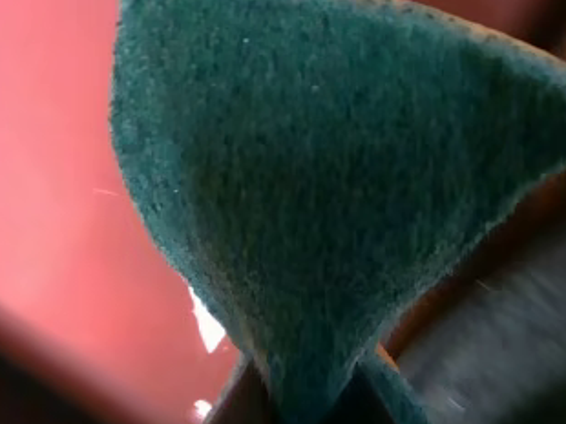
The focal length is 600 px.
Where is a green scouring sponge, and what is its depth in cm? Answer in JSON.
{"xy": [340, 127], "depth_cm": 7.2}
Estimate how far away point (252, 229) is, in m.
0.075
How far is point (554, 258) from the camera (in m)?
0.197
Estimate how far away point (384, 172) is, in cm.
7.2
